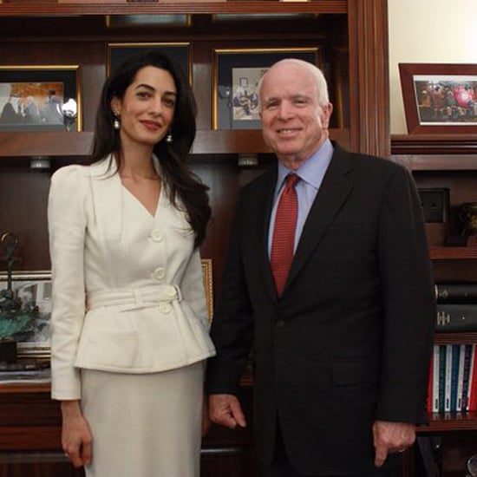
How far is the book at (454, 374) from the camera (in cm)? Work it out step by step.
Endpoints: (456, 344), (453, 413)
Physical size ≈ 21.1 cm
Size in the image = √((456 − 453)² + (413 − 344)²) = 69 px
Focal length ≈ 710 px
Depth = focal length × physical size / size in the image = 710 × 21.1 / 69 = 217.1 cm
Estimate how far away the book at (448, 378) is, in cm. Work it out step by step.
Endpoints: (449, 344), (447, 412)
Physical size ≈ 20.9 cm
Size in the image = √((449 − 447)² + (412 − 344)²) = 68 px
Depth = focal length × physical size / size in the image = 710 × 20.9 / 68 = 218.2 cm
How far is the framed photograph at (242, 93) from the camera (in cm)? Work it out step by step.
Endpoints: (213, 62), (317, 62)
Physical size ≈ 33.6 cm
Size in the image = 317 − 213 = 104 px
Depth = focal length × physical size / size in the image = 710 × 33.6 / 104 = 229.4 cm
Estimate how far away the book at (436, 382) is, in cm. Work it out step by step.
Endpoints: (436, 345), (435, 412)
Physical size ≈ 20.8 cm
Size in the image = √((436 − 435)² + (412 − 345)²) = 67 px
Depth = focal length × physical size / size in the image = 710 × 20.8 / 67 = 220.4 cm
